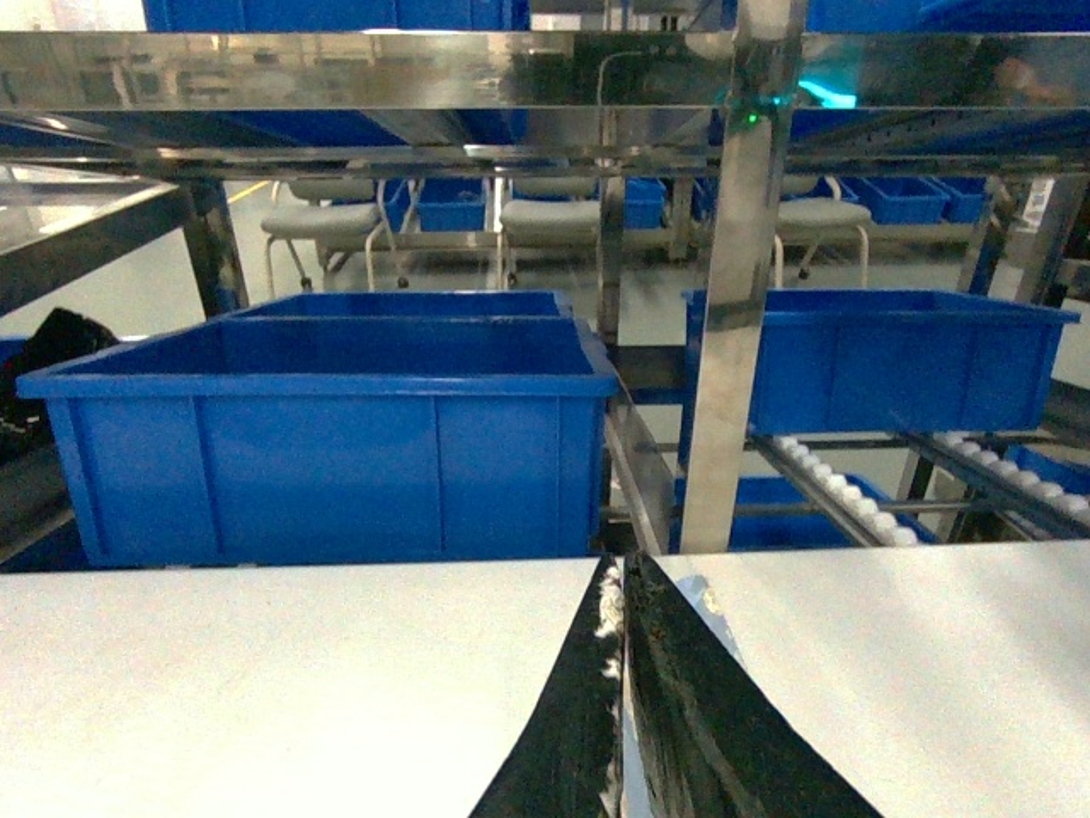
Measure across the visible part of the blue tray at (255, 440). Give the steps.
Real span ≈ 44.0 cm
Edges: (59, 443), (602, 437)
Span in the image = sqrt((602 - 59)^2 + (443 - 437)^2) = 543 px
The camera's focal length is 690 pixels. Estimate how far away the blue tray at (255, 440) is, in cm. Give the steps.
Distance = focal length * real span / span in the image = 690 * 44.0 / 543 = 55.9 cm
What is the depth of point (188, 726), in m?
0.392
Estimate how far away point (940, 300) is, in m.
1.193
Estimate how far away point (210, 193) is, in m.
1.068
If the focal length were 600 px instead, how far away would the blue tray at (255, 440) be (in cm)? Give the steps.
Distance = focal length * real span / span in the image = 600 * 44.0 / 543 = 48.6 cm
